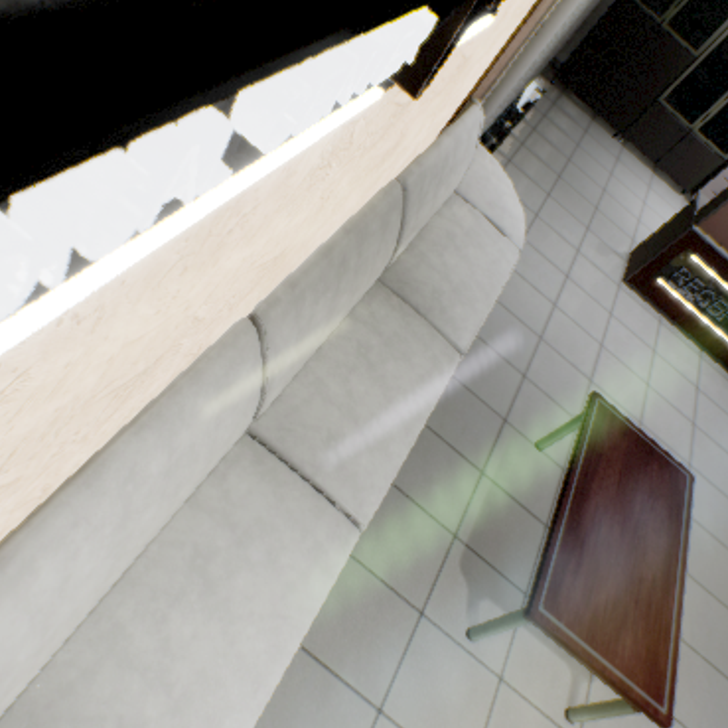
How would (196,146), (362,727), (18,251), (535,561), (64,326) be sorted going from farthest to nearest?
(535,561)
(362,727)
(64,326)
(196,146)
(18,251)

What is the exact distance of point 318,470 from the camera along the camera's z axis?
241cm

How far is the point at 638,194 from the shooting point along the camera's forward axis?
24.3 feet

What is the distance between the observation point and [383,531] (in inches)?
124

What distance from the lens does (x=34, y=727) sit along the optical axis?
154 centimetres

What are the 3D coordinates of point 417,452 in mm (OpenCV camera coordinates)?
(291, 505, 3561)

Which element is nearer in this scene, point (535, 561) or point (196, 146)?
point (196, 146)

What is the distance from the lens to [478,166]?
4.35 m

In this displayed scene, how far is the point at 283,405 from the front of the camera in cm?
247

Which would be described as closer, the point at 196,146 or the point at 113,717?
the point at 196,146

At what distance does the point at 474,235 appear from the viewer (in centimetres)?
387

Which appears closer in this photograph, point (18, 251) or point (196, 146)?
point (18, 251)

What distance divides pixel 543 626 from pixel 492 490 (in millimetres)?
1090

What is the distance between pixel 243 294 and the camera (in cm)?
221

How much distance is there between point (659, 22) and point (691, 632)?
6.39 m

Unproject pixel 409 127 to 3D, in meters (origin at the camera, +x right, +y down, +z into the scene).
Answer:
(0.19, -1.02, 2.78)

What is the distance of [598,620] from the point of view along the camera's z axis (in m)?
2.83

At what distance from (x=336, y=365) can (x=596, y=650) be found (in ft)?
5.44

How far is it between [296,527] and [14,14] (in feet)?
6.46

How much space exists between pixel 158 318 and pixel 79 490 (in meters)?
0.44

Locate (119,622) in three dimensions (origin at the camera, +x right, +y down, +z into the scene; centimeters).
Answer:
(-70, 74, 175)

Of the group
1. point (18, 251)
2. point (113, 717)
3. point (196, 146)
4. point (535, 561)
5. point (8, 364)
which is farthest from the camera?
point (535, 561)

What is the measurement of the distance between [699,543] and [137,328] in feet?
14.3
